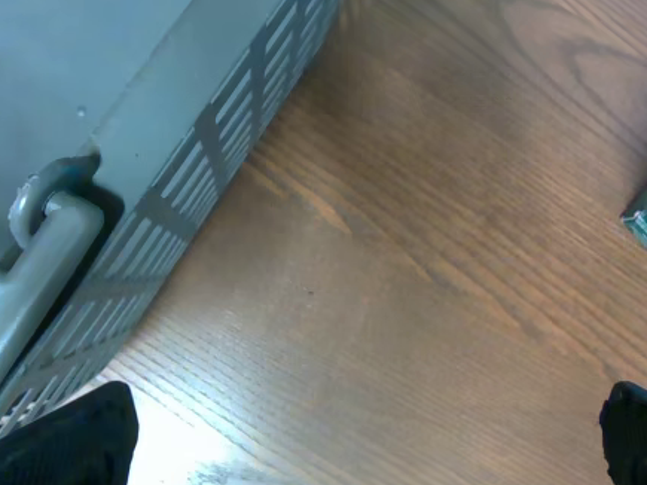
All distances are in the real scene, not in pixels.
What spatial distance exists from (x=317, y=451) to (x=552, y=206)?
0.281 meters

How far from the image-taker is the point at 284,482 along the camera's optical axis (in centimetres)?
36.2

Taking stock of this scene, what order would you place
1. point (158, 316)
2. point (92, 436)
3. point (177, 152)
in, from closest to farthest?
point (92, 436) → point (177, 152) → point (158, 316)

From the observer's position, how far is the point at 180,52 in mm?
164

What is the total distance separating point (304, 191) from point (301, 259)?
5.5cm

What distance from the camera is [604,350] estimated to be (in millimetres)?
392

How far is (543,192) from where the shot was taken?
0.405m

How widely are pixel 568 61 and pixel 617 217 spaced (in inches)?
5.91

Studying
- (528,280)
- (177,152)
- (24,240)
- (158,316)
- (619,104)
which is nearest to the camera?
(24,240)

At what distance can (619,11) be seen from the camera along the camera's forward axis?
1.426 ft

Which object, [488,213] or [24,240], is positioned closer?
[24,240]

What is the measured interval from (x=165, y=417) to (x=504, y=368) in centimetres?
26.5

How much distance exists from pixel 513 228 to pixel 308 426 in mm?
232

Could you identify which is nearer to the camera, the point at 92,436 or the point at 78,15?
the point at 92,436

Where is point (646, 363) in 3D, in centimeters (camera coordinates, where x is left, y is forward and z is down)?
(-28.0, 39.3, 10.5)

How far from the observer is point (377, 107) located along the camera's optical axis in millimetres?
403

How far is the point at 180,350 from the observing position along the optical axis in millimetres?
368

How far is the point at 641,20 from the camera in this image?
0.436m

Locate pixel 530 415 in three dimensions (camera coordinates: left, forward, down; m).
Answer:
(-0.169, 0.381, 0.142)

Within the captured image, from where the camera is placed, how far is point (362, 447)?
36.9cm

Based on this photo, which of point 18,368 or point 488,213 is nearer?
point 18,368

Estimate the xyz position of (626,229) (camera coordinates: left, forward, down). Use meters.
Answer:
(-0.271, 0.407, -0.011)

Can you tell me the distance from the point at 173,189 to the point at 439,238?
25.2cm
